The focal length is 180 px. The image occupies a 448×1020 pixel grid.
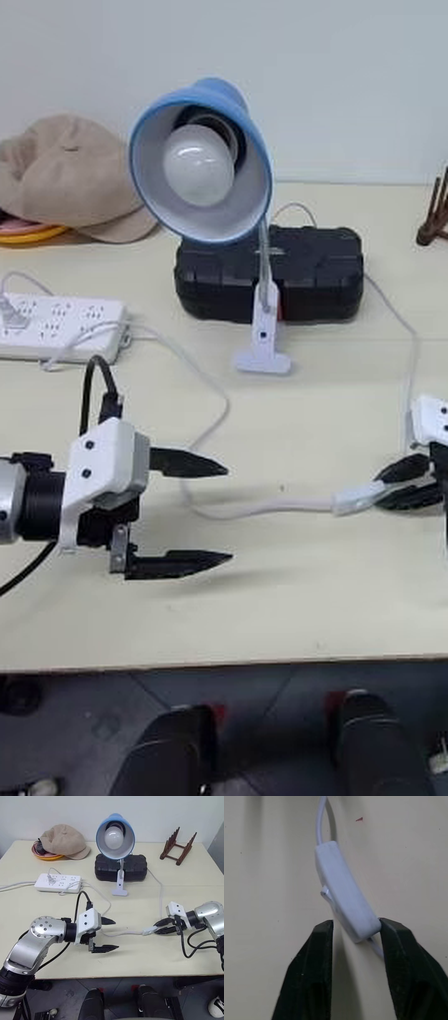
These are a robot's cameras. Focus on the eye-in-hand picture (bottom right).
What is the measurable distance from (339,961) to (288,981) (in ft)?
0.155

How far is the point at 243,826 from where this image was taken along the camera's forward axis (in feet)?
0.513

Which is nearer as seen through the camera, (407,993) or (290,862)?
(407,993)

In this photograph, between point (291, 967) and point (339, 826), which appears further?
point (339, 826)

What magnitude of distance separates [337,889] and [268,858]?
0.078 meters

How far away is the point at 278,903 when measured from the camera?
0.126 meters

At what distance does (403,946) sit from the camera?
0.069 m

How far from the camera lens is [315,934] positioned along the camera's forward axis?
7.8 centimetres

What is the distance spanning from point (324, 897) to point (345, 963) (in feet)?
0.130

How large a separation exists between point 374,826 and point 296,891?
82mm

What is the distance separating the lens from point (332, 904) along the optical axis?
0.322 feet

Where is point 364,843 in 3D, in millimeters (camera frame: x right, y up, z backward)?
(22, 49, -141)

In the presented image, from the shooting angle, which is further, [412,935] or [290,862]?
[290,862]

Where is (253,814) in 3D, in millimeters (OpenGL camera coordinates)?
(-72, 82, -159)

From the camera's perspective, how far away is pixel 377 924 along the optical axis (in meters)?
0.090

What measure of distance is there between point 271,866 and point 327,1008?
0.358ft

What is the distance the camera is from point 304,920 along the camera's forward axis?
0.119 metres

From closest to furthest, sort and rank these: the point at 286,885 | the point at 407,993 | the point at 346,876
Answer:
the point at 407,993
the point at 346,876
the point at 286,885

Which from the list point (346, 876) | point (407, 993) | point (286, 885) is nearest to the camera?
point (407, 993)

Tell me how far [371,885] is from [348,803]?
80 mm

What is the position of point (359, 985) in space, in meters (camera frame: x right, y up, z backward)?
(0.013, -0.042, -0.100)

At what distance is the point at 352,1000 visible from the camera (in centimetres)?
9.7

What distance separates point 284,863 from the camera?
0.139 m
